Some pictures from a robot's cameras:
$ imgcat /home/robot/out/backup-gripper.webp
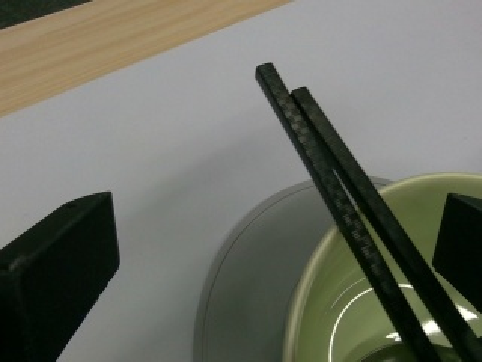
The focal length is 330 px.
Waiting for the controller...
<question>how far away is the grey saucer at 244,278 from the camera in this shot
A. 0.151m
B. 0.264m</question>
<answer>A</answer>
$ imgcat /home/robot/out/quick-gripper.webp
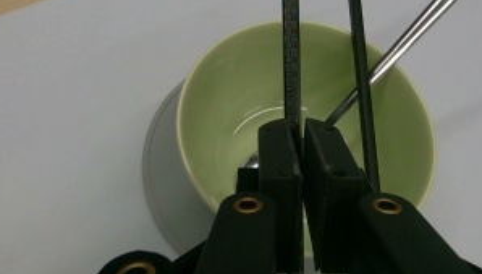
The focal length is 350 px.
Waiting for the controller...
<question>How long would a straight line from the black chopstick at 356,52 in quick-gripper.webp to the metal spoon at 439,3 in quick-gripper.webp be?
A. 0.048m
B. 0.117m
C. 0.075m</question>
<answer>A</answer>
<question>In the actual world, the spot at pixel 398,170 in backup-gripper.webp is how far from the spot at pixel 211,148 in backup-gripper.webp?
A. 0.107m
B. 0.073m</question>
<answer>A</answer>
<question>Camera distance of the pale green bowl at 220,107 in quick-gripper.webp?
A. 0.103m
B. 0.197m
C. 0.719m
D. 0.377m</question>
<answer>B</answer>
